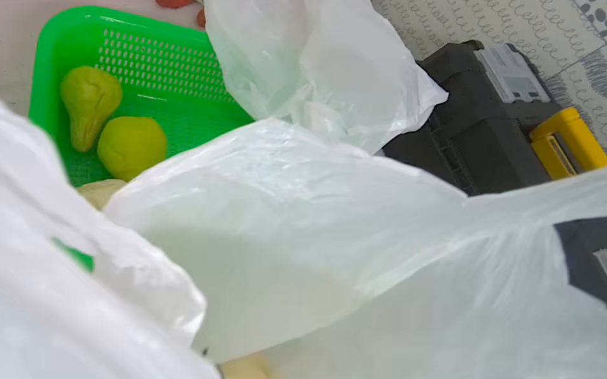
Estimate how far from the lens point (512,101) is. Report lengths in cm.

65.6 centimeters.

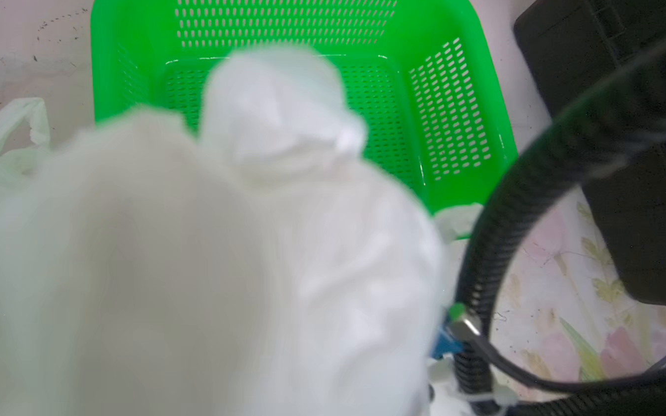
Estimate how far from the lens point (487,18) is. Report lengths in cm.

53.3 centimeters.

